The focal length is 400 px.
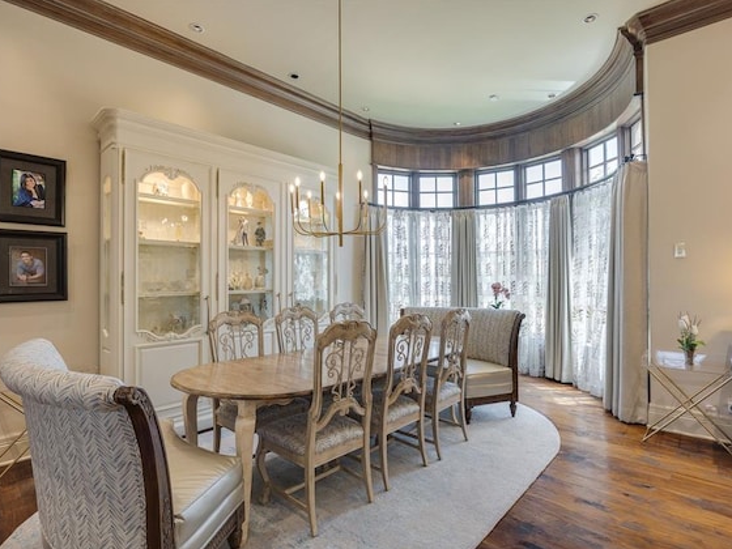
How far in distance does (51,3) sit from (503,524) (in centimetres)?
454

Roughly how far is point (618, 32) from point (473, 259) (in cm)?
299

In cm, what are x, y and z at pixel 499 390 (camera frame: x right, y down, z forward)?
(124, 107, 366)

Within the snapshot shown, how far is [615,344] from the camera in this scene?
3.64 metres

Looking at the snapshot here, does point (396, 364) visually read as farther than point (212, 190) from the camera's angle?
No

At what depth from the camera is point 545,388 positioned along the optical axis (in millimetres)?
4642

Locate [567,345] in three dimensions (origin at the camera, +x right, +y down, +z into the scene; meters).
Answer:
(2.44, 0.86, 4.77)

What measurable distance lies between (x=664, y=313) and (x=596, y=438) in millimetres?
1186

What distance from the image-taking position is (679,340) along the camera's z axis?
9.93 feet

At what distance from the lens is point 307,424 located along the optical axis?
6.91ft

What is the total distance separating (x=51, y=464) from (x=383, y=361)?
178 centimetres

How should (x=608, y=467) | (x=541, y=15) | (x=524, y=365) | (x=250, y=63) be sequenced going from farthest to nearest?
1. (x=524, y=365)
2. (x=250, y=63)
3. (x=541, y=15)
4. (x=608, y=467)

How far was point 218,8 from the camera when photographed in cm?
320

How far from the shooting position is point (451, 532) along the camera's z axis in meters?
2.04

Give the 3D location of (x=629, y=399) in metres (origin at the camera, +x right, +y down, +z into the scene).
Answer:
(2.32, 1.10, 3.47)

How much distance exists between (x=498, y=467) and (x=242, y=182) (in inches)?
126

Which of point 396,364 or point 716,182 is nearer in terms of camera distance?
point 396,364

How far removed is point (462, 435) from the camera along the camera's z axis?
3285 mm

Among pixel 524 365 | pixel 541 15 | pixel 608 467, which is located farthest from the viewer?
pixel 524 365

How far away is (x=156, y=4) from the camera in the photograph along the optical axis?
3.17 meters

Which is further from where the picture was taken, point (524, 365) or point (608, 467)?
point (524, 365)

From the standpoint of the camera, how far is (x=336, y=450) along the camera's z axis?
218 cm

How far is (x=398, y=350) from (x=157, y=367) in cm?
199
